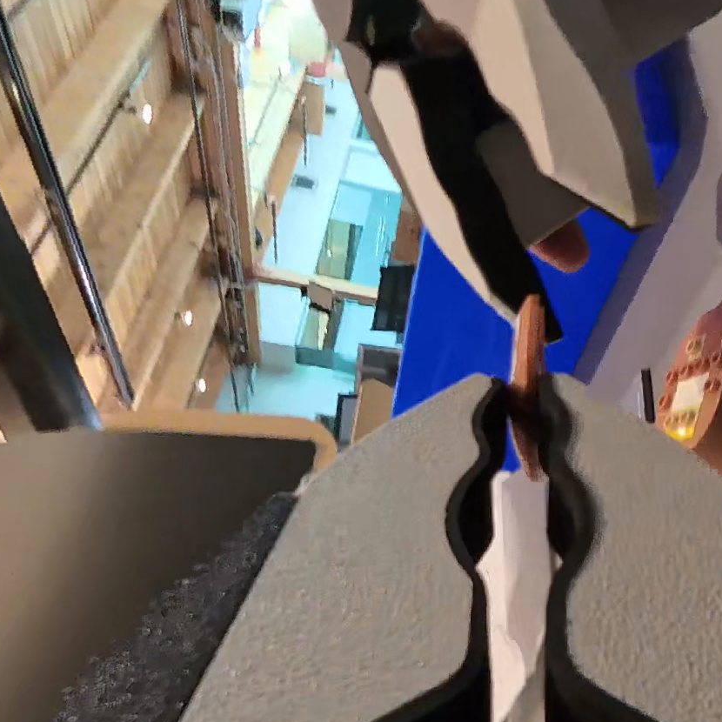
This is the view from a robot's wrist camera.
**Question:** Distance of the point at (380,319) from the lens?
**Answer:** 3.416 m.

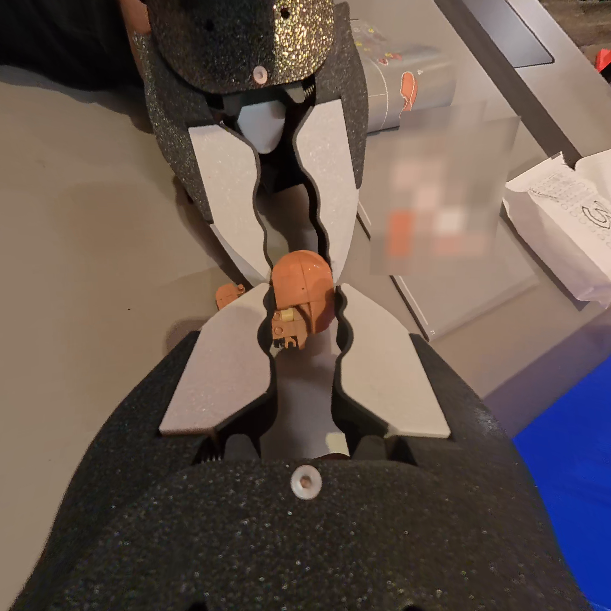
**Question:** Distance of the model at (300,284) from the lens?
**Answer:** 0.133 m.

